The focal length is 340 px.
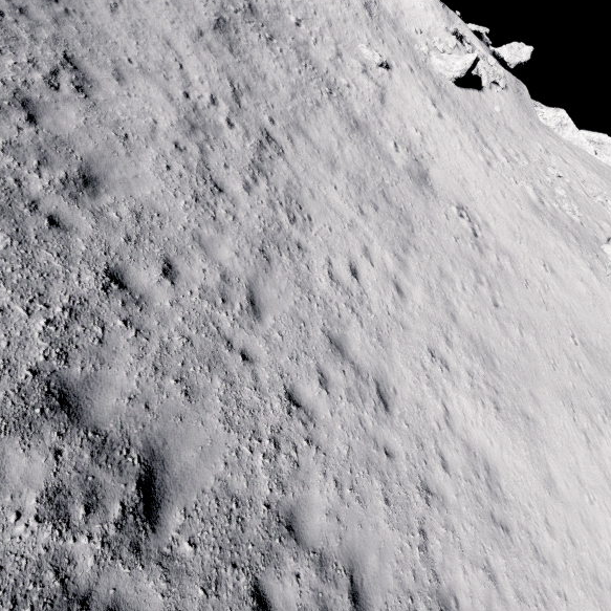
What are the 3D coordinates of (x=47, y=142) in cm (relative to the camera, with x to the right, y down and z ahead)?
(-493, -312, 623)

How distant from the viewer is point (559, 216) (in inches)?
932

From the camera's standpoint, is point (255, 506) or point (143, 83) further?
point (143, 83)

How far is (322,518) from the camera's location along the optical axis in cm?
618

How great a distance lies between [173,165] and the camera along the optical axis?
8.15 metres

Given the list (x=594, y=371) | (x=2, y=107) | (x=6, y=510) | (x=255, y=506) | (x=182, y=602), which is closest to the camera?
(x=6, y=510)

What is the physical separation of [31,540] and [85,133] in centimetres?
721

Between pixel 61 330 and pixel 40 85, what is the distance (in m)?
5.55

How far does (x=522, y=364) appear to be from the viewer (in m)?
13.1

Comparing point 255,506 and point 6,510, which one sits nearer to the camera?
point 6,510

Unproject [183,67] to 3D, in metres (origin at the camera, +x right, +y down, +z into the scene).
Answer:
(-3.86, -7.51, 10.43)

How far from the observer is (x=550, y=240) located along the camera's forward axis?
67.9 ft

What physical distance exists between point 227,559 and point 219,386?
2.60 m

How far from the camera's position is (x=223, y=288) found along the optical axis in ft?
23.9

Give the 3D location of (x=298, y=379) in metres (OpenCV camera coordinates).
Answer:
(-0.18, 1.63, 7.35)

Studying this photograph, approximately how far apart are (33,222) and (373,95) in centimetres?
1886

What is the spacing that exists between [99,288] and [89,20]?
8.26 m

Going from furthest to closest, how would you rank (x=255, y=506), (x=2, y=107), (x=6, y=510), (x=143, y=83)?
(x=143, y=83), (x=2, y=107), (x=255, y=506), (x=6, y=510)

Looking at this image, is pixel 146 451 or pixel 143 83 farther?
pixel 143 83

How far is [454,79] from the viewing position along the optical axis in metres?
27.5

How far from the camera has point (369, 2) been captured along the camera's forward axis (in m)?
25.3

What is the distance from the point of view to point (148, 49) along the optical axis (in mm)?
9734

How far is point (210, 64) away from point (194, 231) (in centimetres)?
776
